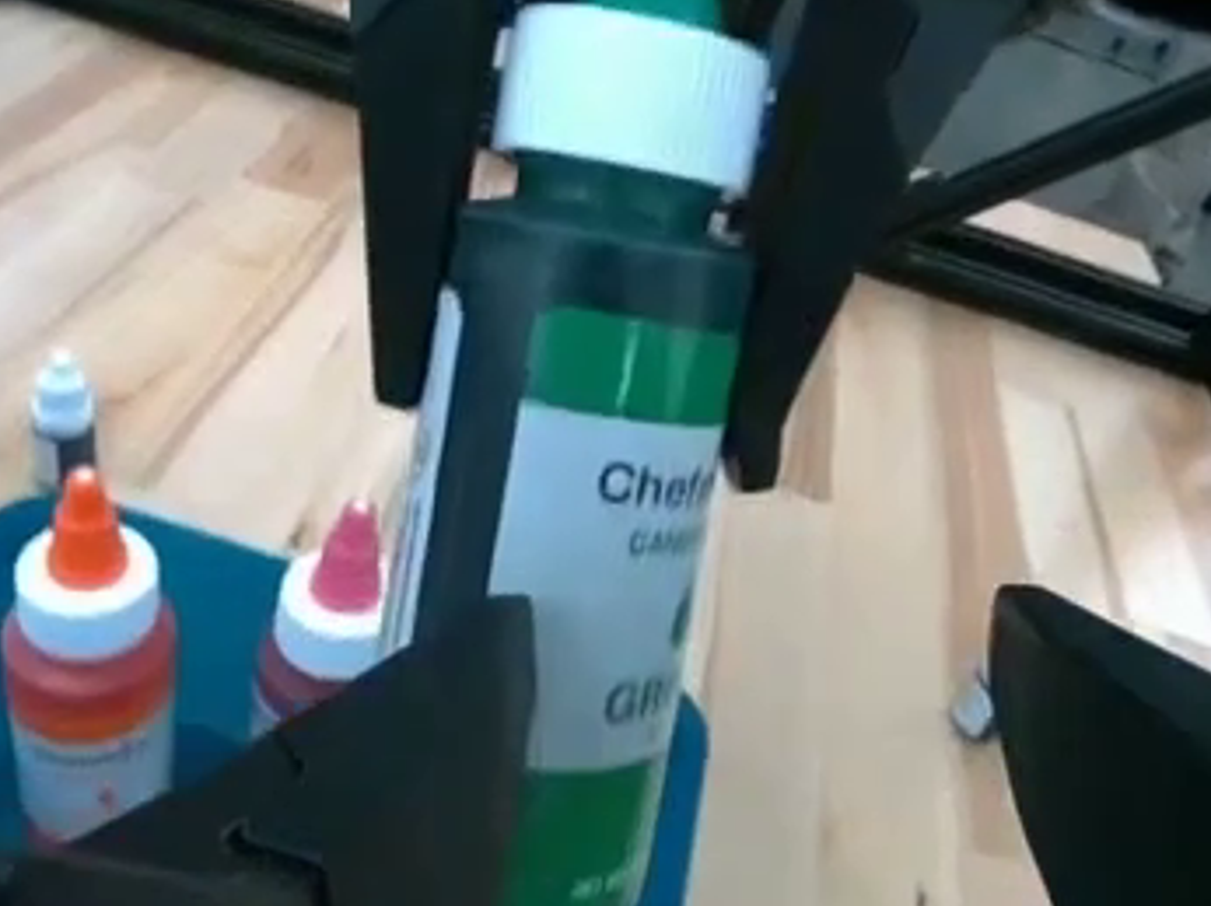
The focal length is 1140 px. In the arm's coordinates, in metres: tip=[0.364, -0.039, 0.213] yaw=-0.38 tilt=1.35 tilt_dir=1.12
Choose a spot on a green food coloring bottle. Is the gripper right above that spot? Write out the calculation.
Green food coloring bottle: at (603, 540)
Where the gripper would land: (685, 819)
Offset right in the picture ≈ -0.018 m
Offset up in the picture ≈ 0.007 m
Picture right, in the arm's axes = (cos(yaw), sin(yaw)) = (cos(-0.38), sin(-0.38)) = (0.929, -0.371)
Picture up, in the arm's axes = (-sin(yaw), cos(yaw)) = (0.371, 0.929)
Move = offset right × picture right + offset up × picture up = -0.018 × (0.929, -0.371) + 0.007 × (0.371, 0.929) = (-0.014, 0.013) m
New position = tip + move = (0.364, -0.039) + (-0.014, 0.013) = (0.350, -0.026) m
Distance to move = √((-0.014)² + 0.013²) = 0.019 m
Lined up (within 0.02 m)? 0.019 < 0.02, so yes
